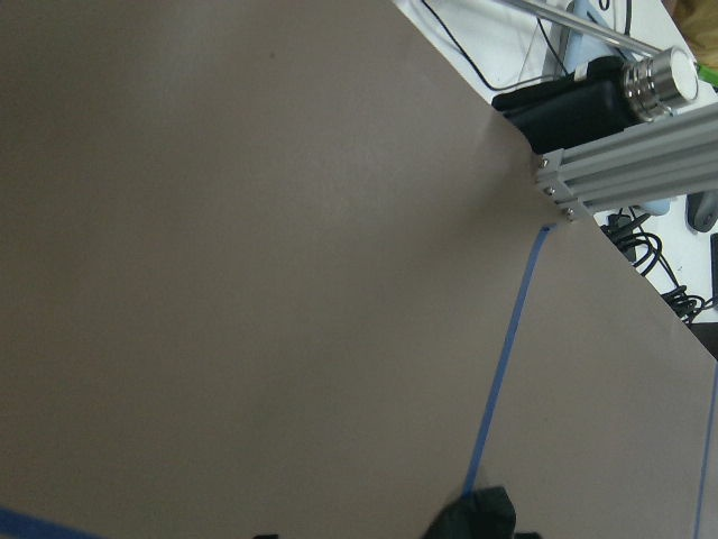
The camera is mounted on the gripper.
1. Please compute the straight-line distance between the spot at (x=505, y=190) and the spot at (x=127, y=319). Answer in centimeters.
32.0 cm.
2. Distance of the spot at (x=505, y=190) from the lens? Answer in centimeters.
44.7 cm.
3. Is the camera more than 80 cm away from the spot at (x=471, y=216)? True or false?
False.
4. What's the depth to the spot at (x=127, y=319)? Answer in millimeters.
256 mm.
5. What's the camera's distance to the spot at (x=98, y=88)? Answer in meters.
0.260 m.
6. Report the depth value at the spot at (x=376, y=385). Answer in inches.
13.4 in.
